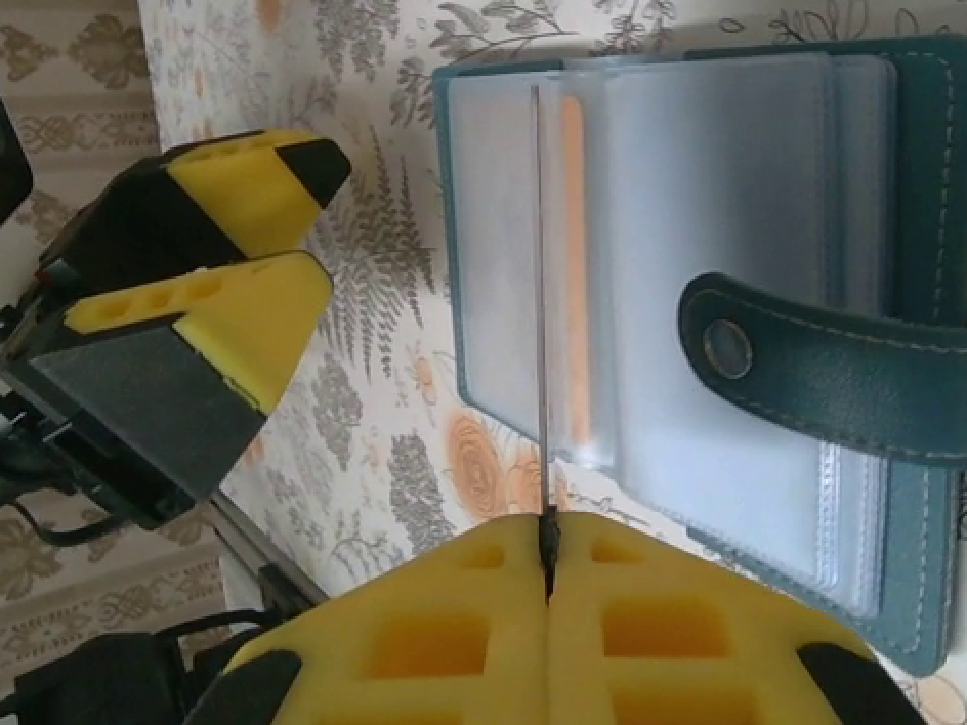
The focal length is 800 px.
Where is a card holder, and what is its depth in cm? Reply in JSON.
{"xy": [746, 183], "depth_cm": 14.1}
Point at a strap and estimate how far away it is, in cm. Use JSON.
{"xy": [888, 388], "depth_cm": 11.8}
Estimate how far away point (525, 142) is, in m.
0.198
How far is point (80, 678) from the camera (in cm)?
40.6
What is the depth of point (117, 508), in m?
0.221
